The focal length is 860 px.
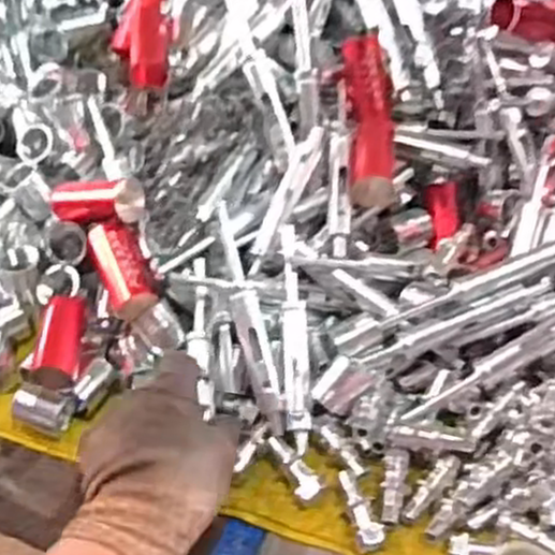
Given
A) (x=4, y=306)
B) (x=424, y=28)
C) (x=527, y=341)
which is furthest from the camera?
(x=424, y=28)

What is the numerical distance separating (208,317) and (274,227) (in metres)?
0.080

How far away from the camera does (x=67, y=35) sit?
0.750 metres

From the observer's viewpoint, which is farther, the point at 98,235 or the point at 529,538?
the point at 98,235

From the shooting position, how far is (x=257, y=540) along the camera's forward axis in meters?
0.510

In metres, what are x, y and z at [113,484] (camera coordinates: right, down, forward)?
(-0.091, 0.115, 0.463)

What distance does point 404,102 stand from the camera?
699mm

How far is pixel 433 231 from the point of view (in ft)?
2.164

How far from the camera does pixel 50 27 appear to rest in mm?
751

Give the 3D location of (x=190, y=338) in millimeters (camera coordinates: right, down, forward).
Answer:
(-59, 42, 576)

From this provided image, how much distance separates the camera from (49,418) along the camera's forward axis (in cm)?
55.4

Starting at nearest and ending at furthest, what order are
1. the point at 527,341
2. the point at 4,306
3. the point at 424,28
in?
the point at 527,341, the point at 4,306, the point at 424,28

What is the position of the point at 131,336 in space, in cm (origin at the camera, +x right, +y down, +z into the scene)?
(-10.2, 4.2, 60.0)

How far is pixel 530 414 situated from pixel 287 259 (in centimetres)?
19.4

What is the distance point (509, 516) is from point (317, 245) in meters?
0.233

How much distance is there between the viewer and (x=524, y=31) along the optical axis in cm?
69.3

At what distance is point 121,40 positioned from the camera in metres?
0.718

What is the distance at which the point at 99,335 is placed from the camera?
600mm

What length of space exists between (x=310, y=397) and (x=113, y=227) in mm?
179

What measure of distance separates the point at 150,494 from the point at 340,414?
0.156 m

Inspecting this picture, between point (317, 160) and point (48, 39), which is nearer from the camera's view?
point (317, 160)

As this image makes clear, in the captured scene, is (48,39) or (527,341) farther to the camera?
(48,39)

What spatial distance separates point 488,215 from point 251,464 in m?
0.273
